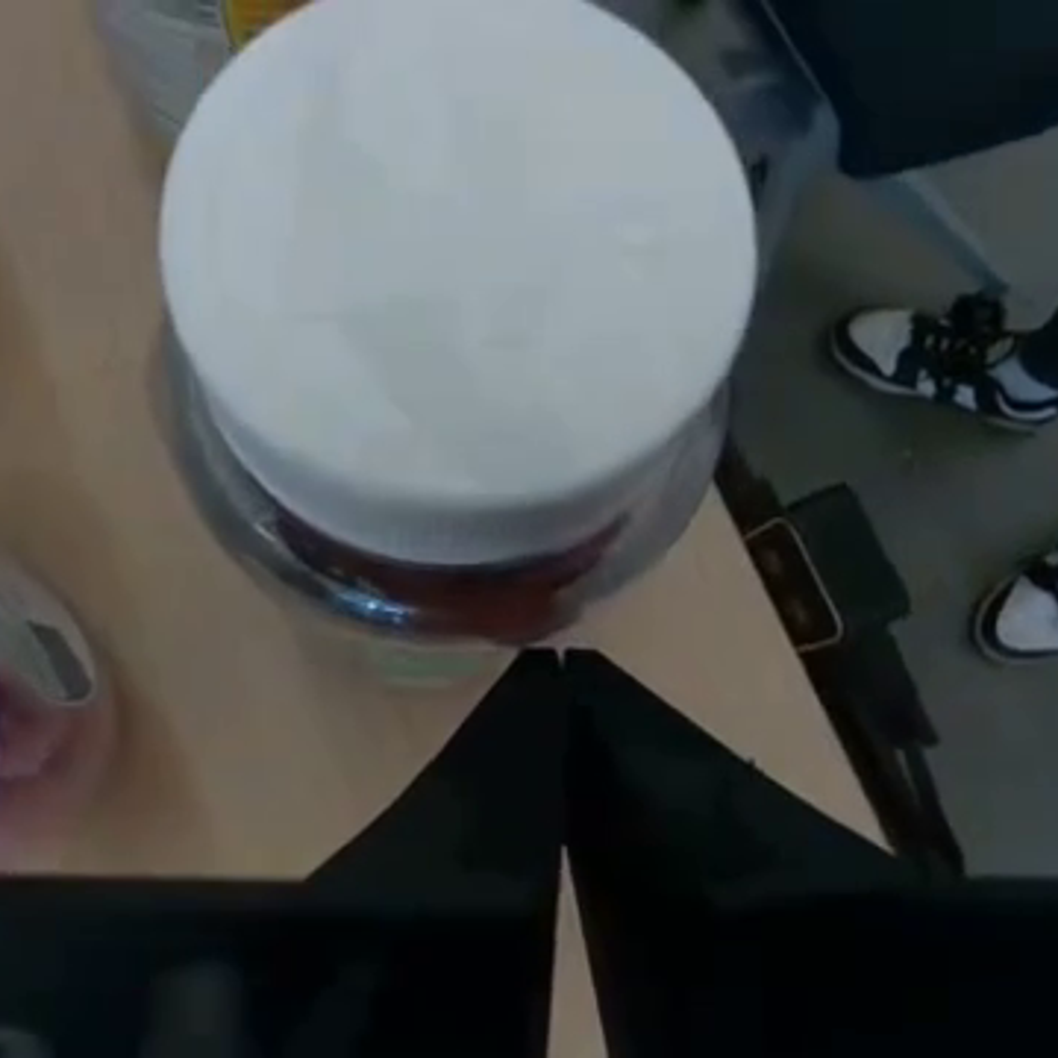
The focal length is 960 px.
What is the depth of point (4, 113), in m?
0.20
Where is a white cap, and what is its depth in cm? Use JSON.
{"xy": [456, 224], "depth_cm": 7.6}
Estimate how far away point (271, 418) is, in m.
0.07
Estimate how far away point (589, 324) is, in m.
0.07
